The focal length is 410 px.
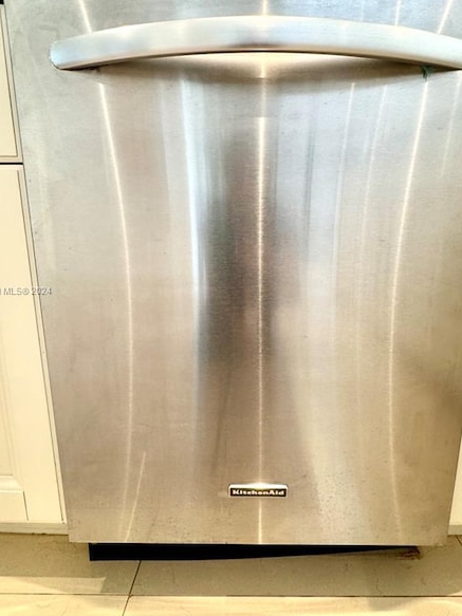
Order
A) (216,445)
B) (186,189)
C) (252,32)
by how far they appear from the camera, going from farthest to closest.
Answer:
(216,445) → (186,189) → (252,32)

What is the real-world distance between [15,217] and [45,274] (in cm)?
9

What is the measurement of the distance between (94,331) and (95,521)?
0.30 meters

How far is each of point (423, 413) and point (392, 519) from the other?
0.59 feet

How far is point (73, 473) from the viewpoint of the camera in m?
0.63

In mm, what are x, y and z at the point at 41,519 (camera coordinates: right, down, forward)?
(-307, 343, 702)

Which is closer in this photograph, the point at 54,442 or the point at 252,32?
the point at 252,32

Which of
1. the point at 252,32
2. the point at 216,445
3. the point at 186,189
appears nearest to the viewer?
the point at 252,32

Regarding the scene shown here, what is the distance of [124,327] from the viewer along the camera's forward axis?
0.56 meters

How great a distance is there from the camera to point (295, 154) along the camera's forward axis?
0.49 meters

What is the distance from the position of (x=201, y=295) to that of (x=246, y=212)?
0.12 metres

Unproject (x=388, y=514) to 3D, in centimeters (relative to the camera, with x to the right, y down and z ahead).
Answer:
(24, 31, 62)

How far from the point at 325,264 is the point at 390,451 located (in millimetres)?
292

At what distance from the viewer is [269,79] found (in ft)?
1.52

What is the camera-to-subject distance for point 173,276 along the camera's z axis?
53cm

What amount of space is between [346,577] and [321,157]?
26.9 inches

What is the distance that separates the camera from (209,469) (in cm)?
61

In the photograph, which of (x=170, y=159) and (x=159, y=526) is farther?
(x=159, y=526)

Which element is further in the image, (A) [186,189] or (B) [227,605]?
(B) [227,605]

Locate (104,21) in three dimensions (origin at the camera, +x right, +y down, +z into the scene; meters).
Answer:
(-0.14, -0.33, 0.46)

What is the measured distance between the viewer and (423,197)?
492mm

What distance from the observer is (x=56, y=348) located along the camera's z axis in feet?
1.90

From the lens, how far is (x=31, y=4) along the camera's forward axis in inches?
18.4
